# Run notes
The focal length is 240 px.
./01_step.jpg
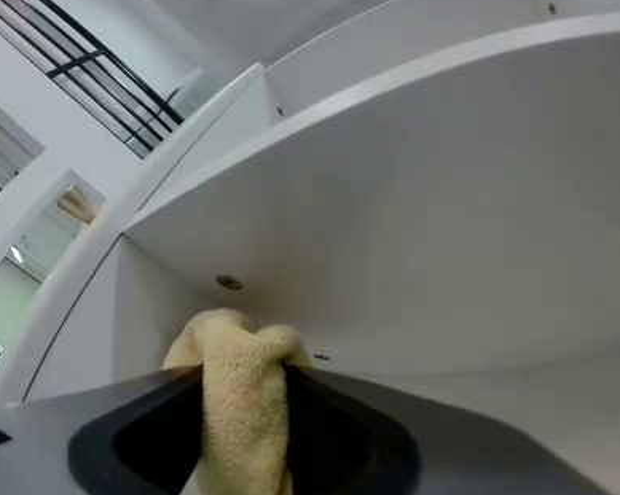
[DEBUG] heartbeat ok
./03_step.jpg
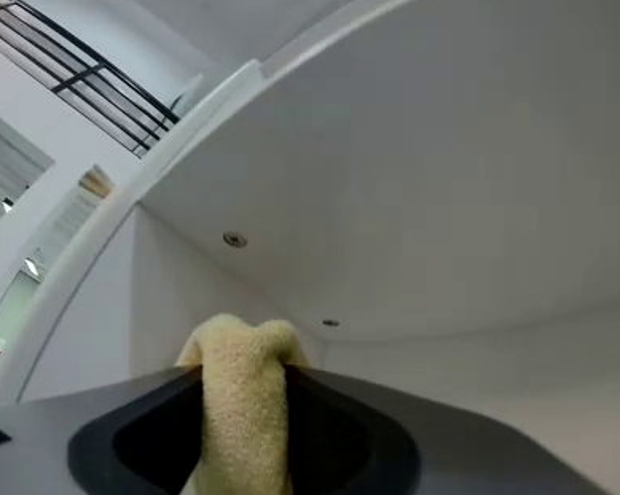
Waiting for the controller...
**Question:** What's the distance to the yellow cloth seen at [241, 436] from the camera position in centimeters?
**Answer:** 6.8 cm

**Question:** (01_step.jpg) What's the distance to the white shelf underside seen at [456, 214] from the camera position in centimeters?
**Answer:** 6.5 cm

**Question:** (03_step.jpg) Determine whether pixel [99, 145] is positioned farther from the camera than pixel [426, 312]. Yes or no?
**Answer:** yes

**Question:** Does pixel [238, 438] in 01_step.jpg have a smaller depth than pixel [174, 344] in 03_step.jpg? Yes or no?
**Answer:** yes

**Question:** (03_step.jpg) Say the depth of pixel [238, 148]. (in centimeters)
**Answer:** 8.8 cm

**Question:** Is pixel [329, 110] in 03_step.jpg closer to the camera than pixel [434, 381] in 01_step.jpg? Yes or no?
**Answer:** yes

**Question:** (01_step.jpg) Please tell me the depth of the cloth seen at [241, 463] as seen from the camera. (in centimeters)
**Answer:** 6.7 cm

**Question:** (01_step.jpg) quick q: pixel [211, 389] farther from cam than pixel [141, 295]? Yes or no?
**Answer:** no

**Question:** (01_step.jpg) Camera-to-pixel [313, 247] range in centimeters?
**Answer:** 8.6 cm

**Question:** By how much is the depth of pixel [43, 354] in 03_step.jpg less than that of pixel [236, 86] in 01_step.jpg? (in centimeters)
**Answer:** 17.3 cm

